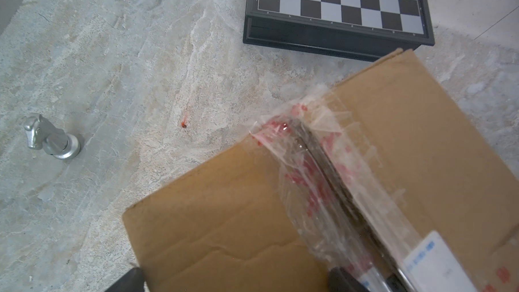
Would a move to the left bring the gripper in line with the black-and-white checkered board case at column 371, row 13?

No

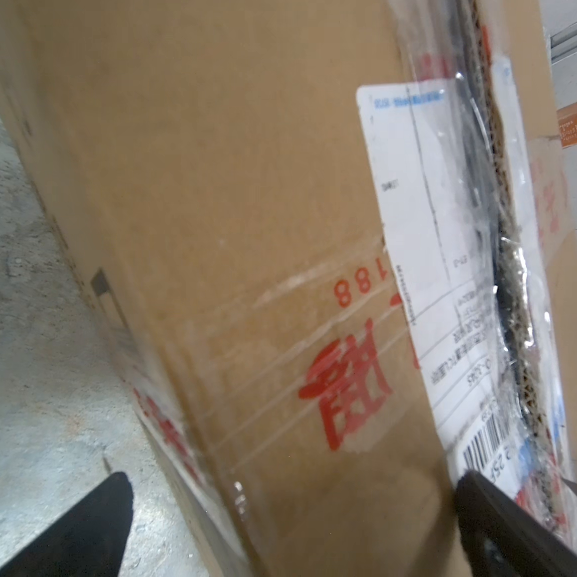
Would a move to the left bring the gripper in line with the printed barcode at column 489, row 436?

No

